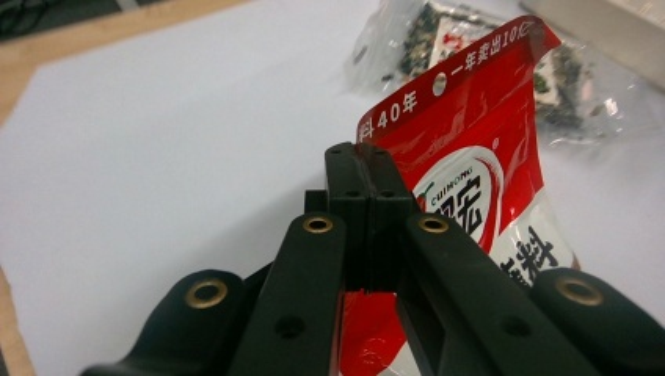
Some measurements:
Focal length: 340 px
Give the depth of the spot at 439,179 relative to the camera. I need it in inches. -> It's about 5.9 inches away.
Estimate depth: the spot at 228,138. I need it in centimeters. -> Around 26.4 centimeters.
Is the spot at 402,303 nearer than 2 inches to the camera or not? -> no
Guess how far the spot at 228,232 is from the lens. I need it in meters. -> I'd say 0.222 meters.
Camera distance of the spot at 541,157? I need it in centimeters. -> The camera is 28.9 centimeters from the spot at 541,157.
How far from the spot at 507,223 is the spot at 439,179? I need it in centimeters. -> About 6.0 centimeters, straight-line.
